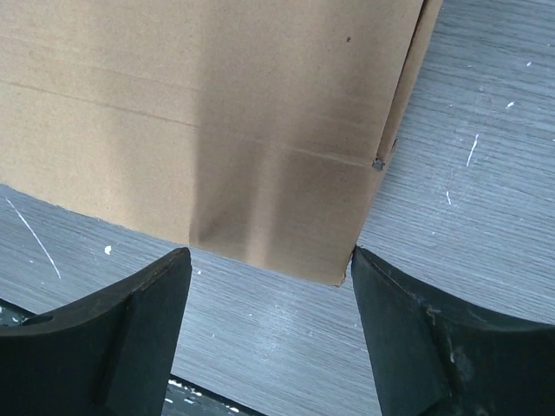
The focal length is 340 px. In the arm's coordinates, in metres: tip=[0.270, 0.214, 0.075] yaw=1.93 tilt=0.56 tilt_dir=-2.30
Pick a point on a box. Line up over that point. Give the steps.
Box: at (226, 127)
Where the gripper would land: (267, 252)
Gap right in the image ≈ -0.013 m
Gap up in the image ≈ 0.054 m
Image right, in the arm's axes = (cos(yaw), sin(yaw)) = (cos(1.93), sin(1.93)) = (-0.352, 0.936)
Image up, in the arm's axes = (-sin(yaw), cos(yaw)) = (-0.936, -0.352)
Move = gap right × image right + gap up × image up = -0.013 × (-0.352, 0.936) + 0.054 × (-0.936, -0.352) = (-0.046, -0.031) m
Goal = tip + move = (0.270, 0.214) + (-0.046, -0.031) = (0.224, 0.183) m
Distance to move = √((-0.046)² + (-0.031)²) = 0.055 m
Lined up before the move (within 0.02 m)? 0.055 ≥ 0.02, so no
